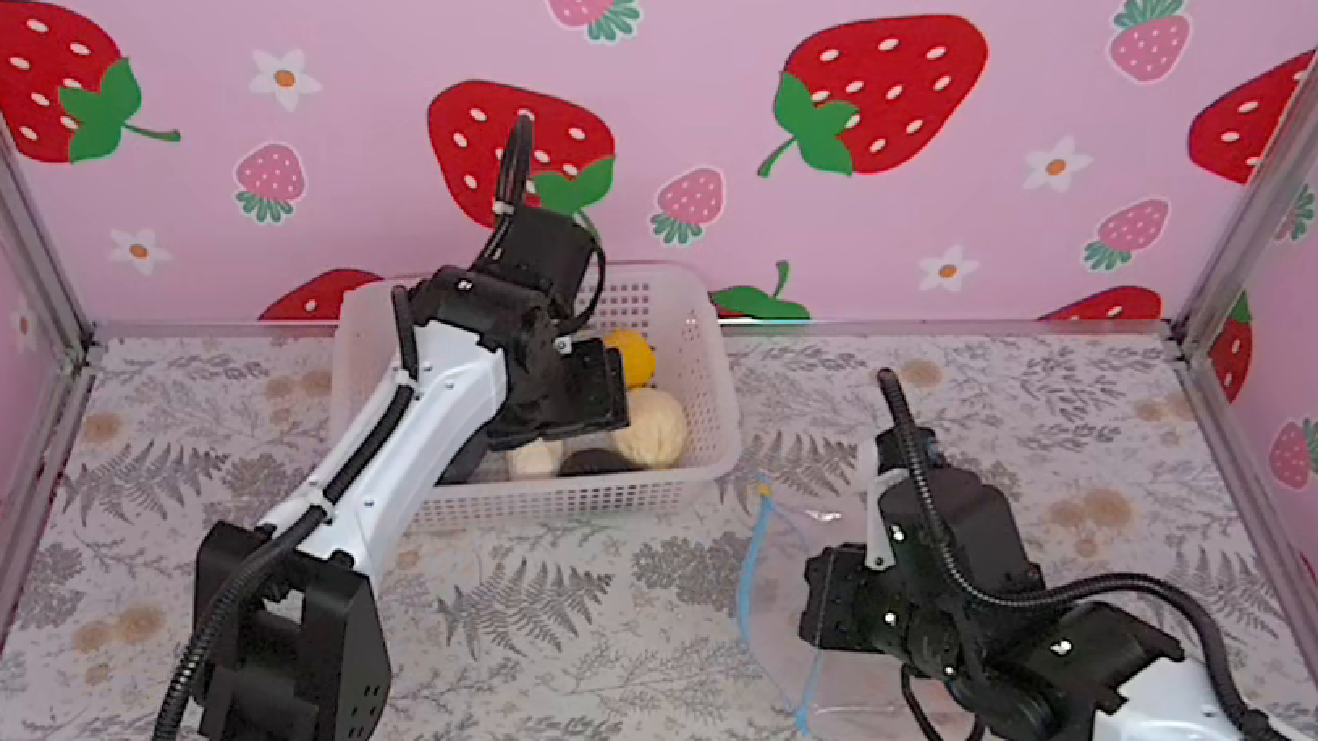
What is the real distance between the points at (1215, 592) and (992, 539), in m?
0.538
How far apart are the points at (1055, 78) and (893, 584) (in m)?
0.581
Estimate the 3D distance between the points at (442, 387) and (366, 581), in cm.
13.8
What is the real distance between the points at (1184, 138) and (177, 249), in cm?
98.8
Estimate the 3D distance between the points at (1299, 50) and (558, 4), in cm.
65.2
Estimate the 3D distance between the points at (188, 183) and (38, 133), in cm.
13.8
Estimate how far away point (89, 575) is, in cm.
105.6
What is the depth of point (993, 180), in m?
1.147
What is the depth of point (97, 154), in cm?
111.4
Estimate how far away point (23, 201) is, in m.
1.128
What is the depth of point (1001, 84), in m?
1.065
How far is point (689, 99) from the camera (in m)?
1.078
